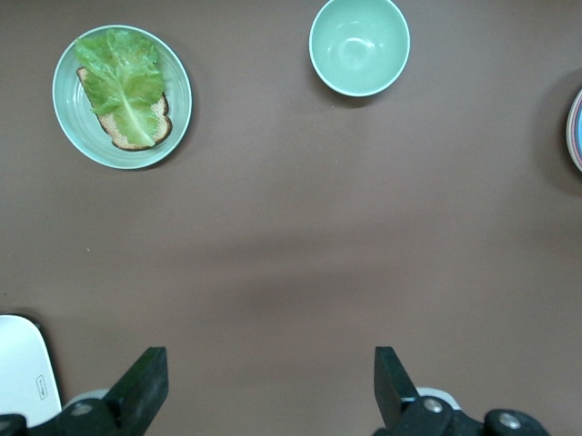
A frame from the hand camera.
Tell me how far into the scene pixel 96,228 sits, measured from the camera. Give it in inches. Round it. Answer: 22 inches
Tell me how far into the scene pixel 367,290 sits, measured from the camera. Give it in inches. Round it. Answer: 23 inches
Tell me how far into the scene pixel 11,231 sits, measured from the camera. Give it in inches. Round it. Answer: 22 inches
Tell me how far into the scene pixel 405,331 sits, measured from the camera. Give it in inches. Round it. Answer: 23 inches
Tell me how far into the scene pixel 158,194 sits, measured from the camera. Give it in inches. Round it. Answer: 22 inches
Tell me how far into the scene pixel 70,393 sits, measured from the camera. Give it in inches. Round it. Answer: 24 inches
